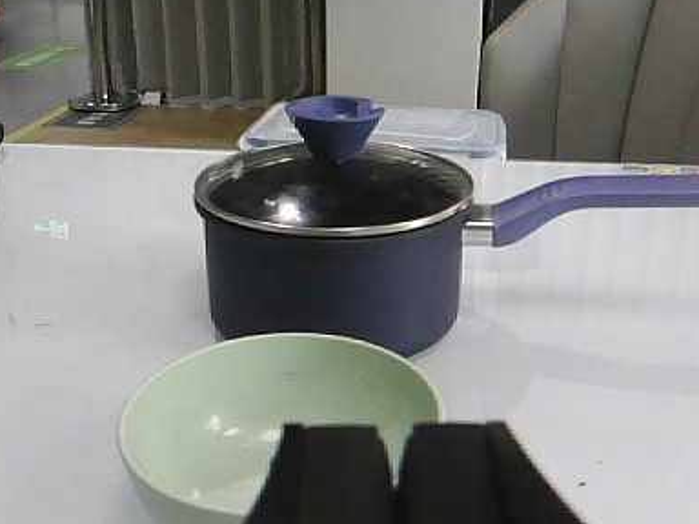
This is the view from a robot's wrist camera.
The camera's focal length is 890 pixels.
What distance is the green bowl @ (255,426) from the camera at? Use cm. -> 45.2
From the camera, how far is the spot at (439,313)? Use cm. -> 54.5
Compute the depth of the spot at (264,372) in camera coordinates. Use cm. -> 44.6
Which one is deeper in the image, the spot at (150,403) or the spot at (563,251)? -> spot at (563,251)
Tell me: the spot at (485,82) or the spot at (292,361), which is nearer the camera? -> spot at (292,361)
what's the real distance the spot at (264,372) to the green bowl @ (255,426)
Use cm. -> 2.9
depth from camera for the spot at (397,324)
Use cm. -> 52.2
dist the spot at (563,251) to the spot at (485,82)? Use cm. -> 93.2
